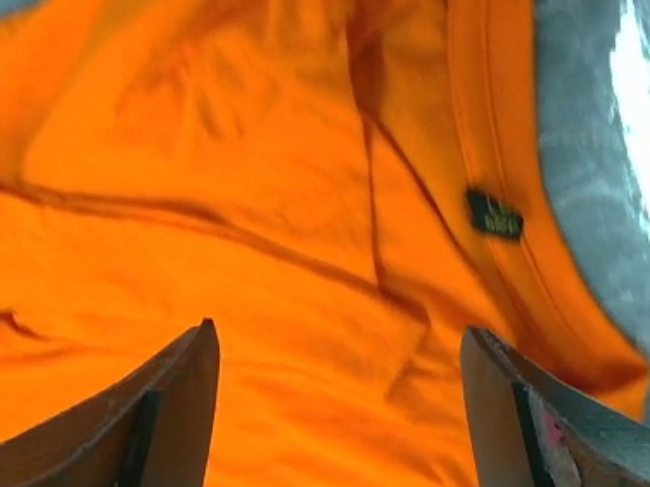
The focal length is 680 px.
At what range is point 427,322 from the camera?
8.78 inches

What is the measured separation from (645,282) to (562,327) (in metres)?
0.03

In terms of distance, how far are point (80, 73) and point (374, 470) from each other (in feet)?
0.57

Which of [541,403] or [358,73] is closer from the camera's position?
[541,403]

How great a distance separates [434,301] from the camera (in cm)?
22.1

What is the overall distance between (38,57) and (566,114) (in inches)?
6.54

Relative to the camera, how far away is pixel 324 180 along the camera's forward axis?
0.22 meters

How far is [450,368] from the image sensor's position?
0.730 feet

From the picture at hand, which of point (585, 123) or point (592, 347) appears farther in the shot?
point (592, 347)

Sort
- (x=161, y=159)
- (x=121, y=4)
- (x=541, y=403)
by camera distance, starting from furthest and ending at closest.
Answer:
(x=161, y=159) > (x=121, y=4) > (x=541, y=403)

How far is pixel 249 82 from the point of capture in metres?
0.19

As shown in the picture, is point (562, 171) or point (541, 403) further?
point (562, 171)

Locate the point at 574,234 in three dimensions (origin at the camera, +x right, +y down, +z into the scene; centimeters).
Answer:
(7.8, -0.3, 20.9)

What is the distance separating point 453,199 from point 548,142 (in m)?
0.03

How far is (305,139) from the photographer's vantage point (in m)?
0.21

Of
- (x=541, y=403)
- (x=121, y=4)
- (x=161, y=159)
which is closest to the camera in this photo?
(x=541, y=403)

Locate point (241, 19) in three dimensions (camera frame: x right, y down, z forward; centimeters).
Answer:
(-2.2, -5.8, 17.5)

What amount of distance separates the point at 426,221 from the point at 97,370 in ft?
0.52

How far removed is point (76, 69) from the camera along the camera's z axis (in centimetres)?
19.3

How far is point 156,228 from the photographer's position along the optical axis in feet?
0.75

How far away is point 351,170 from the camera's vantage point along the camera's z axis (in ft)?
0.70

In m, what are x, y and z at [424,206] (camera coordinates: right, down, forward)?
(0.031, -0.012, 0.211)
